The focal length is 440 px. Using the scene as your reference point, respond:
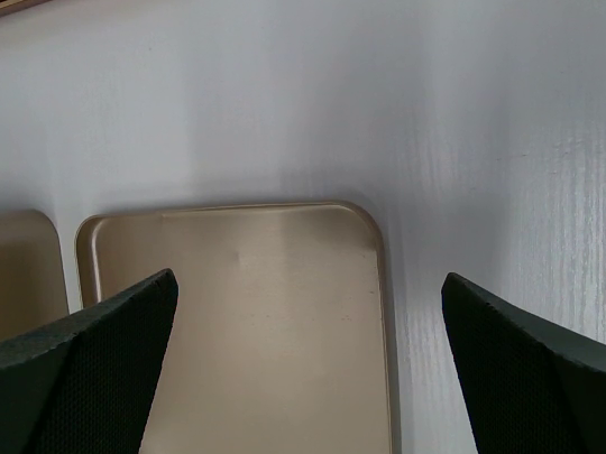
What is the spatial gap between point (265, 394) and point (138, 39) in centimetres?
20.7

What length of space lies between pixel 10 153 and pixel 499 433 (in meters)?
0.32

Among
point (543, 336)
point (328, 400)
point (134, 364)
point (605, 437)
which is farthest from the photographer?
point (328, 400)

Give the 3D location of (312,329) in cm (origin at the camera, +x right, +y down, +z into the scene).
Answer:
(0.5, 5.2, 22.4)

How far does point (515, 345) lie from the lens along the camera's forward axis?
0.10 m

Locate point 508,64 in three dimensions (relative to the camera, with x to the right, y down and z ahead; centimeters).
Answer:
(8.4, -6.6, 17.5)

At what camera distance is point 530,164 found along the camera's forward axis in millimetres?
177

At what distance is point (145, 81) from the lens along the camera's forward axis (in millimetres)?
245

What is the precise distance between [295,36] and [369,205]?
0.09 metres

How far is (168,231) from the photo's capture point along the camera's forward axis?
9.90 inches

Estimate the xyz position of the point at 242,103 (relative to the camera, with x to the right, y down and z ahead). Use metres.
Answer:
(-0.030, -0.062, 0.224)

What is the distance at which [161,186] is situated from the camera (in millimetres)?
250

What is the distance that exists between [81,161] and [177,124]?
7.5cm

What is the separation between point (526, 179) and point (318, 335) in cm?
12.2

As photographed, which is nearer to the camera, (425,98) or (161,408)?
(425,98)

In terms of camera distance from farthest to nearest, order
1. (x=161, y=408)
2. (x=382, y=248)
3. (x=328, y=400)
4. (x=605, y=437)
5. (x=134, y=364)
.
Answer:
(x=161, y=408), (x=328, y=400), (x=382, y=248), (x=134, y=364), (x=605, y=437)

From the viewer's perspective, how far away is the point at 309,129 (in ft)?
0.70

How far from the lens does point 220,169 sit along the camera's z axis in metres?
0.23

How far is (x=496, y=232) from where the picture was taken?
0.18m

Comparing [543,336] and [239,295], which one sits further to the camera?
[239,295]

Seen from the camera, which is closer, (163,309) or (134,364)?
(134,364)

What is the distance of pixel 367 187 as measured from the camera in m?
0.20

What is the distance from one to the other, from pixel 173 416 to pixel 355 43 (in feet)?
0.77
